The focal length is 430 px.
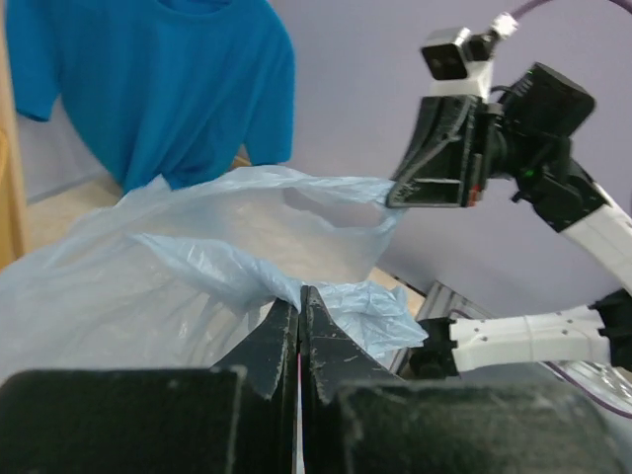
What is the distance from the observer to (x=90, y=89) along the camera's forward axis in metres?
0.687

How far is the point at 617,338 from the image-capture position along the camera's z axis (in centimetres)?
53.9

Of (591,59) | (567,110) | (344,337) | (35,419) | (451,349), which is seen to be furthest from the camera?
(591,59)

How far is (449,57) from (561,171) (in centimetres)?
16.8

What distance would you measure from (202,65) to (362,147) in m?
0.384

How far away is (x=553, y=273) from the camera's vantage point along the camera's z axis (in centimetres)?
85.0

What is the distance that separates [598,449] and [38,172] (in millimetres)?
950

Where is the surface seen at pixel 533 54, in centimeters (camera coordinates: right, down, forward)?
(36.1, -30.2, 71.6)

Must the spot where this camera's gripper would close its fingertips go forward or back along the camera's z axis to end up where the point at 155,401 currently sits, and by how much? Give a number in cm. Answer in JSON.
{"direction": "back", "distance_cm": 11.7}

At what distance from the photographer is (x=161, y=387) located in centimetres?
3.2

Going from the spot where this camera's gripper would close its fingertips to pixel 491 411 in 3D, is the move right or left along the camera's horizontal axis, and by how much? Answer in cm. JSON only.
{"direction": "right", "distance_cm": 1.9}

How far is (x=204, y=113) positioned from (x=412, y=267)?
569mm

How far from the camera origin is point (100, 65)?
2.149 feet

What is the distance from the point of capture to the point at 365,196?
0.351 metres

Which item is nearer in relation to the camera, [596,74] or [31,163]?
[596,74]

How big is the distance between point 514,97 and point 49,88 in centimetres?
67.1

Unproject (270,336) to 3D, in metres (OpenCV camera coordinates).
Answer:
(-0.010, 0.022, 0.095)

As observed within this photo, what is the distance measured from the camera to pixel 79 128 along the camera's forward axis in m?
0.765

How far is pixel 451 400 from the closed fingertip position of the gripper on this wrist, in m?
0.118

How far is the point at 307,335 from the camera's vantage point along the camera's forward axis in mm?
98

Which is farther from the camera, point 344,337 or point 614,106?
point 614,106

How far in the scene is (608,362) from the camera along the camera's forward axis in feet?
1.824

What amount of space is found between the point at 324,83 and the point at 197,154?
0.306 metres

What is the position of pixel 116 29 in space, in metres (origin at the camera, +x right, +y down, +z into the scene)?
(-0.297, -0.308, 0.616)

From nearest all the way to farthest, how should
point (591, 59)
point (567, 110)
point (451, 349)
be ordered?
point (567, 110)
point (451, 349)
point (591, 59)

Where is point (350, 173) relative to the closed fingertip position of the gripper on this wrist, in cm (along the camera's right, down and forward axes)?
(8.1, -16.2, 81.5)
